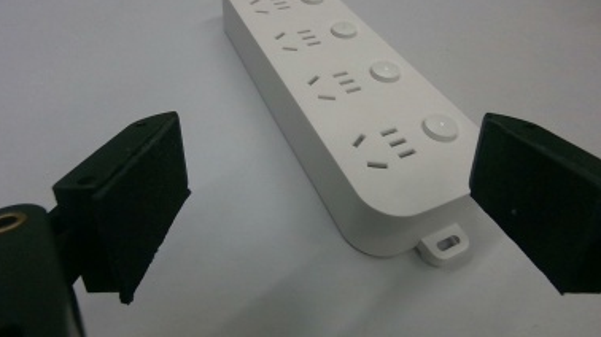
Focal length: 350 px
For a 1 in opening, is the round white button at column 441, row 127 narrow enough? yes
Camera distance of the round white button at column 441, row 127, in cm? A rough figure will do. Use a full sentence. In camera coordinates, the round white button at column 441, row 127 has a depth of 15 cm.
